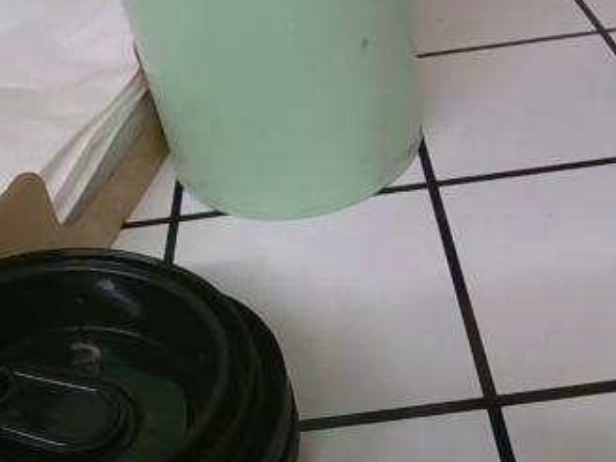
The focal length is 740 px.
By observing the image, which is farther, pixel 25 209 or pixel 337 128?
pixel 337 128

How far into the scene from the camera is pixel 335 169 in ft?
0.88

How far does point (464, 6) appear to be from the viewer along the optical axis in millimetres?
391

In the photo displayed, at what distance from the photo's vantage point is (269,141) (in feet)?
0.85

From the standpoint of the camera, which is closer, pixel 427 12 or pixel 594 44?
pixel 594 44

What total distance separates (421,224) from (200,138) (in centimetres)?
8.6

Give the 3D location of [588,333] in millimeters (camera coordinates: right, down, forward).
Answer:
(84, 31, 219)

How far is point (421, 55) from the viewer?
0.36 metres

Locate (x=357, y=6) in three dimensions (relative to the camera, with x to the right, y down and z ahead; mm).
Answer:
(16, -72, 235)

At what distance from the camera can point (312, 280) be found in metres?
0.25

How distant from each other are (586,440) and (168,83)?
0.18 m

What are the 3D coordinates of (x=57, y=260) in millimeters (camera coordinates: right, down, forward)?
(-68, 8, 203)

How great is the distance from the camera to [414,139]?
291 mm

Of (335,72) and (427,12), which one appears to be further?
(427,12)

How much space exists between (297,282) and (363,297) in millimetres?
24

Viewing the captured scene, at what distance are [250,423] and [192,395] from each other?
0.03 m

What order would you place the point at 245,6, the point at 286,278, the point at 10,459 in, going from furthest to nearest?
the point at 286,278 → the point at 245,6 → the point at 10,459

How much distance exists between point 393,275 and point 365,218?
3.2 centimetres

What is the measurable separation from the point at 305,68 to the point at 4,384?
13.0 centimetres

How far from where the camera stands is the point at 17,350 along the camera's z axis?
0.20 meters

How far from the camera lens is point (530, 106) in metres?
0.31

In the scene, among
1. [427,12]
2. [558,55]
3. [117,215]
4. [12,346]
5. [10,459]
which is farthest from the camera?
[427,12]

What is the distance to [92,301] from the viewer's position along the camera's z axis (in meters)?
0.21
